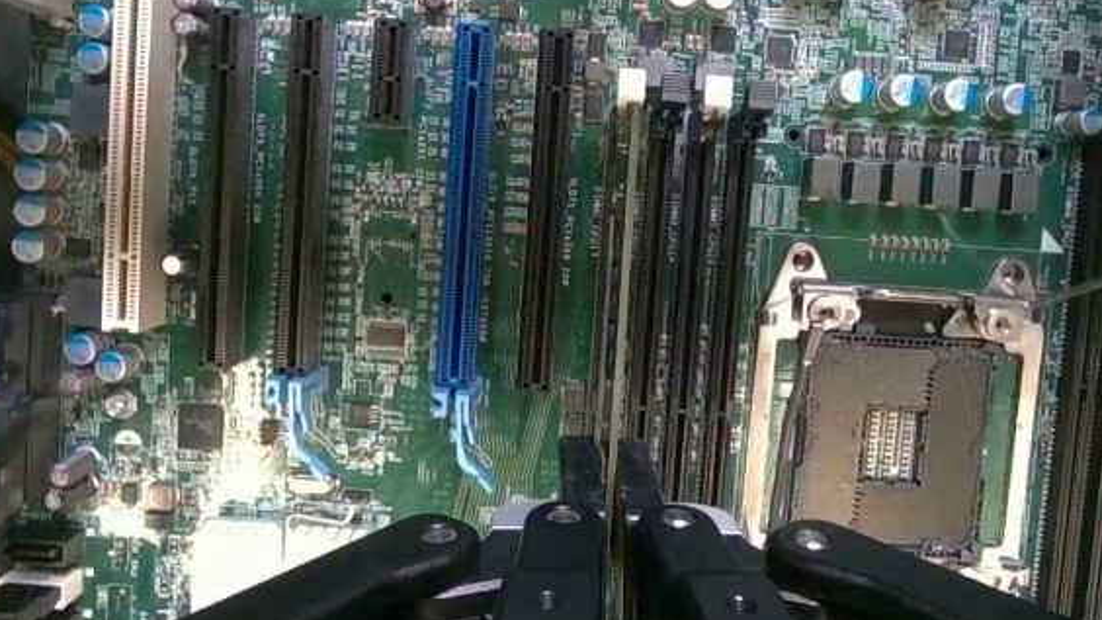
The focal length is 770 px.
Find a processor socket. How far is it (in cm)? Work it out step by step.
Location: (891, 435)
Edges: (753, 388), (1036, 416)
Size in pixels = √((1036 - 753)² + (416 - 388)²) = 284 px
Real size ≈ 7.7 cm
Depth = focal length × real size / size in pixels = 770 × 7.7 / 284 = 20.9 cm
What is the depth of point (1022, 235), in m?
0.199
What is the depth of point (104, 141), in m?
0.194
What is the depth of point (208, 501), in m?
0.201
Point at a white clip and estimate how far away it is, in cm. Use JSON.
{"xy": [632, 83], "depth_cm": 17.8}
